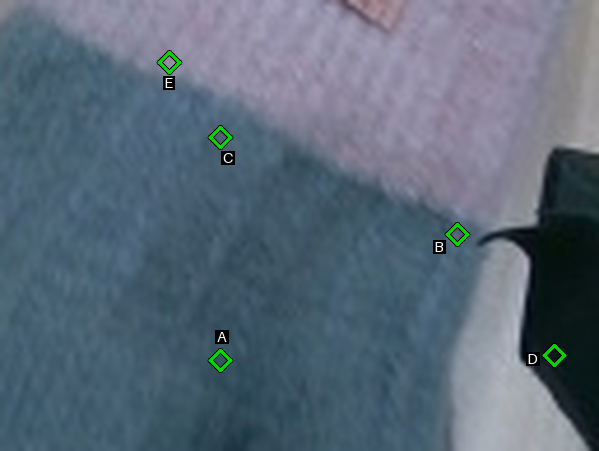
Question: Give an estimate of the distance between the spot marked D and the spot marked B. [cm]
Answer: Approx. 5.8 centimetres.

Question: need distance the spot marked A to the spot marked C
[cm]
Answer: Approx. 3.4 centimetres.

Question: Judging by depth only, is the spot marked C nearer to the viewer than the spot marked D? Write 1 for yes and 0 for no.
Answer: 0

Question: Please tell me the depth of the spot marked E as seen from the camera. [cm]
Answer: Approx. 15.7 centimetres.

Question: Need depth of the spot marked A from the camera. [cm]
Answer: Approx. 15.2 centimetres.

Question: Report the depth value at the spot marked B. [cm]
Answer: Approx. 16.3 centimetres.

